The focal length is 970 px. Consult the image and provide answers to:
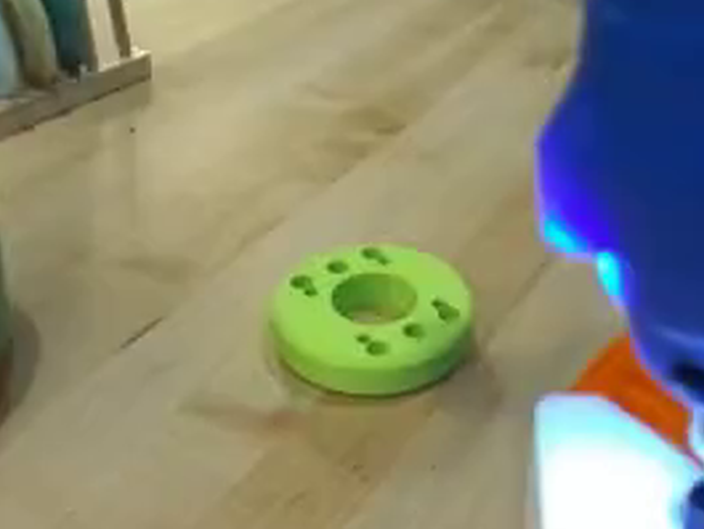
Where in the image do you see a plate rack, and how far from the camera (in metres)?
(57, 102), 0.616 metres

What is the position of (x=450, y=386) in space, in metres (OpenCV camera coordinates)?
(0.042, 0.052, 0.409)

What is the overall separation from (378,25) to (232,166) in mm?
227

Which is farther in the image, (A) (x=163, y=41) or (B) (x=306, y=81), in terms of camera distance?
(A) (x=163, y=41)

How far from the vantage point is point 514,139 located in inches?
23.08

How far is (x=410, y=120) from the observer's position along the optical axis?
1.989 ft

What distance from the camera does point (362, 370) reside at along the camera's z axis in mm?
394

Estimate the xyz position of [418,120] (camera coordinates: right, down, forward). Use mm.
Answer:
(42, -90, 606)

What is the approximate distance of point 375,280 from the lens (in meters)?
0.442

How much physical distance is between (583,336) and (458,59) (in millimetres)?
307

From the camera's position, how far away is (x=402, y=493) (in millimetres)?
364

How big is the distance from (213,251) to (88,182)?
9.8 cm

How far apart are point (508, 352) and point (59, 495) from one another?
0.620 feet

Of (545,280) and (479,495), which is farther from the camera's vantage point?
(545,280)

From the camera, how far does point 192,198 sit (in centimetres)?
53.6

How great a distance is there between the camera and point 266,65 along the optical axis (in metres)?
0.673

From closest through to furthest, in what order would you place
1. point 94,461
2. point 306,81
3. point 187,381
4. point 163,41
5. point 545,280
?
point 94,461
point 187,381
point 545,280
point 306,81
point 163,41

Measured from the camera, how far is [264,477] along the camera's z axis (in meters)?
0.374
